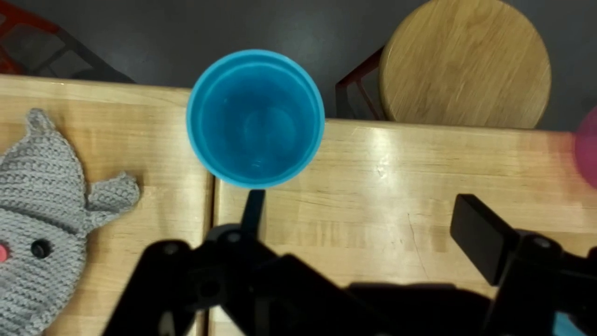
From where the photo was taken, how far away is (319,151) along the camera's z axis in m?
0.34

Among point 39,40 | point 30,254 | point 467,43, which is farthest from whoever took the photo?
point 39,40

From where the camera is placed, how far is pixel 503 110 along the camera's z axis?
0.66 m

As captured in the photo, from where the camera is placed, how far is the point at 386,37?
135.5cm

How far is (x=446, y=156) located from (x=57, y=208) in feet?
1.24

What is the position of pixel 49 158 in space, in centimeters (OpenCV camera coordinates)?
(-23.4, -0.9, 32.1)

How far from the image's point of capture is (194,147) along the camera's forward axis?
18.5 cm

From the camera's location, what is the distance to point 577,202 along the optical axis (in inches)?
13.39

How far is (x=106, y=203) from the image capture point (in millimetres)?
326

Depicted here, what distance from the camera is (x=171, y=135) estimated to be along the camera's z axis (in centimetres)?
33.1

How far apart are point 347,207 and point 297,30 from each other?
3.836ft

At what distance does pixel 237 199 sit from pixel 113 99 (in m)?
0.15

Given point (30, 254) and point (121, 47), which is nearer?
point (30, 254)

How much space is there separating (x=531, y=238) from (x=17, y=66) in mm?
1721

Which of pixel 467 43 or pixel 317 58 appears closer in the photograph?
pixel 467 43

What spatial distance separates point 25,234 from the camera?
316 millimetres

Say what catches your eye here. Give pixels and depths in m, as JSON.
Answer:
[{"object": "grey knitted toy", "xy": [41, 224], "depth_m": 0.314}, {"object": "light blue cup", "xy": [255, 119], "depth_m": 0.301}, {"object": "stool", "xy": [466, 65], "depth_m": 0.655}]

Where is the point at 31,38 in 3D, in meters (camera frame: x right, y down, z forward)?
(-1.037, -0.502, 1.322)
